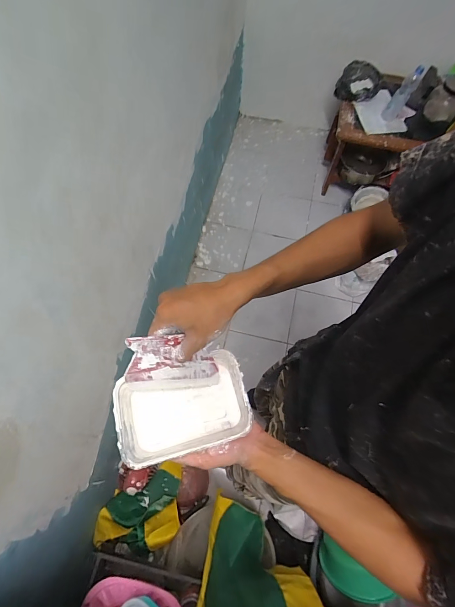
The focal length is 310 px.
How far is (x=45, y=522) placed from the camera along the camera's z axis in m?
0.70

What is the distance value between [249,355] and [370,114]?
53.12 inches

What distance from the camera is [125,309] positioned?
914 mm

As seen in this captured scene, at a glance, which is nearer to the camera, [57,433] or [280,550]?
[57,433]

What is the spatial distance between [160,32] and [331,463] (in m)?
1.30

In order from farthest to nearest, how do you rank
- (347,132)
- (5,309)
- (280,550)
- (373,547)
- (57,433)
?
(347,132) > (280,550) > (57,433) > (5,309) > (373,547)

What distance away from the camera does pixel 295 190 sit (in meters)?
1.84

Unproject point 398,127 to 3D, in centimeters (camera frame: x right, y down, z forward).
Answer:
(85.4, -87.7, 153.6)

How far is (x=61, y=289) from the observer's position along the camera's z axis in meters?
0.56

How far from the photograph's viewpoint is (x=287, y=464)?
405 millimetres

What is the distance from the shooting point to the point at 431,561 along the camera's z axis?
1.018 feet

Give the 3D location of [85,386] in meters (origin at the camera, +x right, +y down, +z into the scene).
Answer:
(-0.347, 0.203, 0.751)

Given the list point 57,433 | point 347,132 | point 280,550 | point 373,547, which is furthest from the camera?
point 347,132

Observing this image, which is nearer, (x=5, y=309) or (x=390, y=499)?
(x=390, y=499)

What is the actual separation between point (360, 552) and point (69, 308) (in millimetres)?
597

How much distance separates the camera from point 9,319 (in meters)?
0.46

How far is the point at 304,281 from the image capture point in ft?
1.35

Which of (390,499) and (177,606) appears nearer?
(390,499)

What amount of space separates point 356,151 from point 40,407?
1.80m

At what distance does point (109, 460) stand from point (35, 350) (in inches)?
26.08

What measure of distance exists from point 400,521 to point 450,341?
26.0 cm

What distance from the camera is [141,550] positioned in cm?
102.1

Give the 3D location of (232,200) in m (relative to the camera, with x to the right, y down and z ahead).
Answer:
(0.030, -0.593, 1.777)
